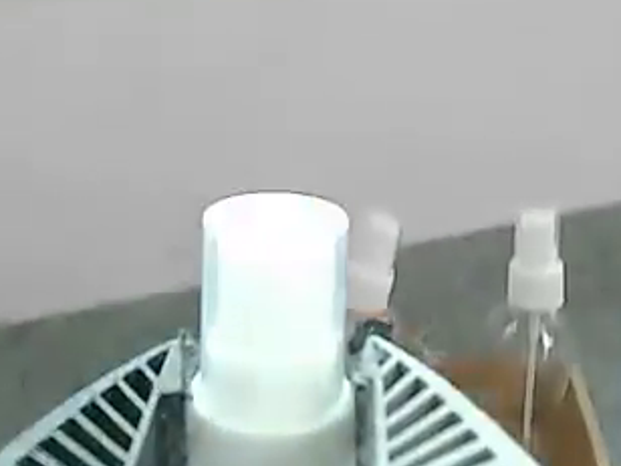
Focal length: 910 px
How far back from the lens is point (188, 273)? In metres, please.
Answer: 0.551 m.
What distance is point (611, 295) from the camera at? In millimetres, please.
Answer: 555 mm.
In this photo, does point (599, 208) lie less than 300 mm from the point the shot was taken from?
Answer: No.
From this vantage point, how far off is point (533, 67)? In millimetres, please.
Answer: 534 mm.
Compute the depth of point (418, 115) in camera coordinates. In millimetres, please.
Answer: 531 mm.
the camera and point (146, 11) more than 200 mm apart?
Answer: Yes.
